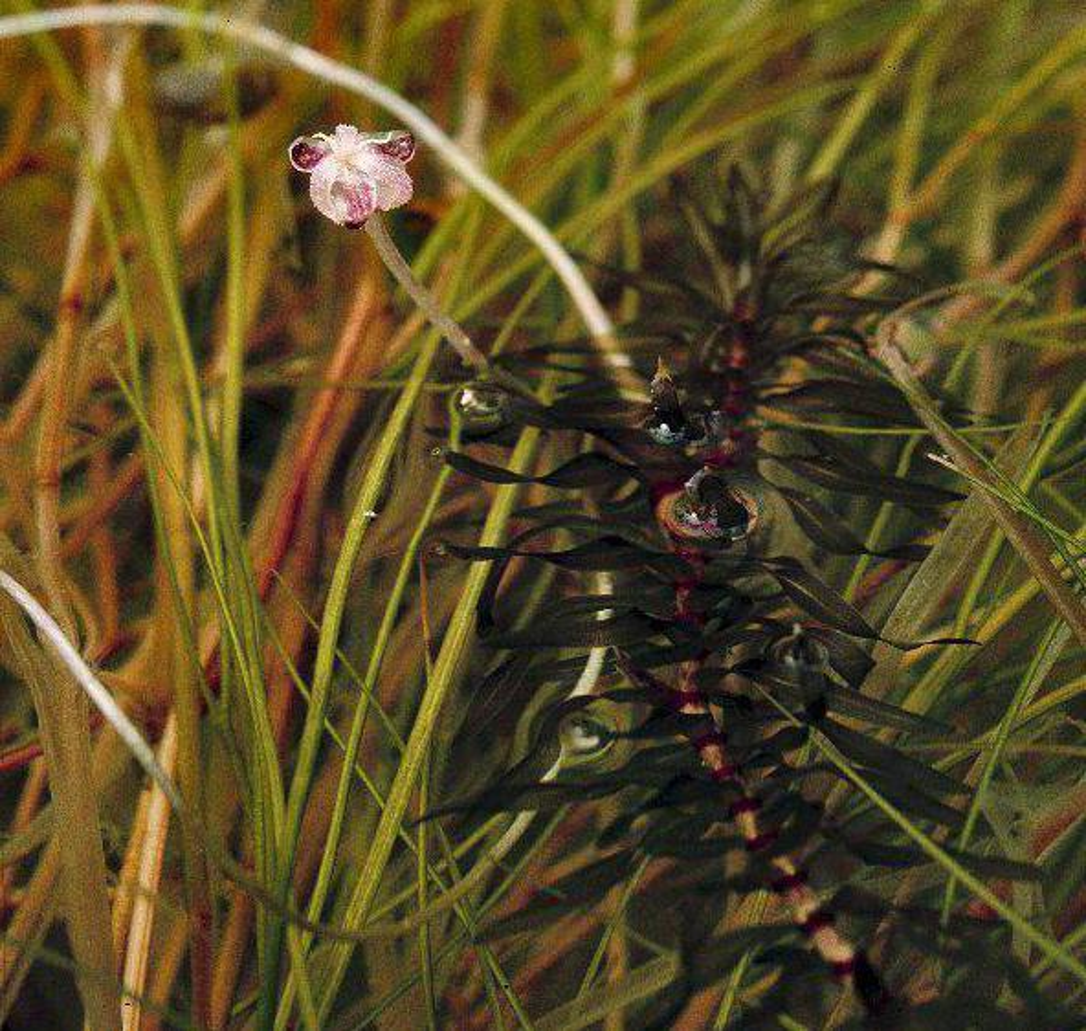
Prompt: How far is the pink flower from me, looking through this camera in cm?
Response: 14.2cm.

